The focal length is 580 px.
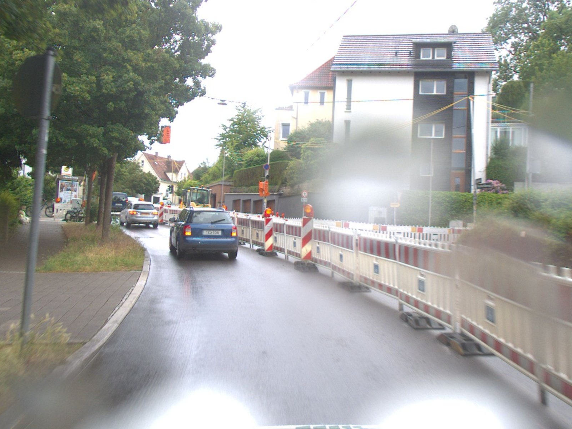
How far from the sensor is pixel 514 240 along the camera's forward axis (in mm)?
19127

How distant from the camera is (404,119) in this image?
38444mm

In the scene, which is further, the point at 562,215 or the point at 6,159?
the point at 6,159

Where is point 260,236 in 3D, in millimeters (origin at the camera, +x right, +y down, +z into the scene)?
(-887, 733, 20112)

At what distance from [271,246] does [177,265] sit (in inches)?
173

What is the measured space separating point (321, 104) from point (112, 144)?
4243cm

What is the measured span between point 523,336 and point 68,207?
114ft

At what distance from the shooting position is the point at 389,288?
9.43 metres

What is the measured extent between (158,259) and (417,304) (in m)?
9.81

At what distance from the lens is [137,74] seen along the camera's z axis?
17.4 meters

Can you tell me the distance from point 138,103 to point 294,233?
18.7 feet

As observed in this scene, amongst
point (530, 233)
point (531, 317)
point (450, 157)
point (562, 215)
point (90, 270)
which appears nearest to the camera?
point (531, 317)

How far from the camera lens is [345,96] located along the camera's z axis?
39.5 metres

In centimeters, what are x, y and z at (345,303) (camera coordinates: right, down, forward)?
(96, 137, 927)

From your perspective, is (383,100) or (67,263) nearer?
(67,263)

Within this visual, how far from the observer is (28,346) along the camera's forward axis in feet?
17.2

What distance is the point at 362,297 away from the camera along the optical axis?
33.5 ft

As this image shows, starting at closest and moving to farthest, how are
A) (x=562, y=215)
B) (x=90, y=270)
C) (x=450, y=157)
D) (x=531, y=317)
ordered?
(x=531, y=317) → (x=90, y=270) → (x=562, y=215) → (x=450, y=157)

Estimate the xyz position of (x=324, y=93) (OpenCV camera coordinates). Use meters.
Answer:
(3.82, -11.41, 56.95)

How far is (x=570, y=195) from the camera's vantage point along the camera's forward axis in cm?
1783

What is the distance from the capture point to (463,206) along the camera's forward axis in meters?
34.3

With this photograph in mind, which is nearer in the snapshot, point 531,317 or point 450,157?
point 531,317

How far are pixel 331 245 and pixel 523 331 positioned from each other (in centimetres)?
824
